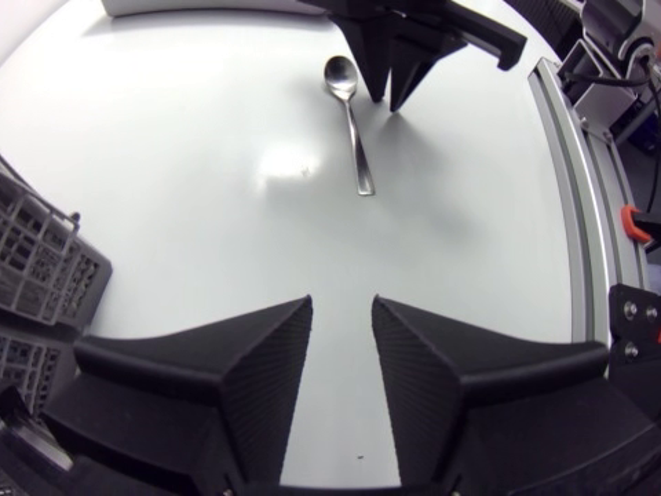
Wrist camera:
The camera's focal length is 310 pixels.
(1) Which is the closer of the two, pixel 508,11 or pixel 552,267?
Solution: Going with pixel 552,267.
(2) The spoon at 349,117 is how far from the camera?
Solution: Somewhere near 22.3 cm.
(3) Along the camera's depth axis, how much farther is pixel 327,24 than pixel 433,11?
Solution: Pixel 327,24 sits 14.6 cm further back.
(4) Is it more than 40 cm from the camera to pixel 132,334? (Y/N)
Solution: N.
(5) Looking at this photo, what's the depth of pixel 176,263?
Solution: It's 17.2 cm away.
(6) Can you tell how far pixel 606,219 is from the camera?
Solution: Maybe 17.6 cm.
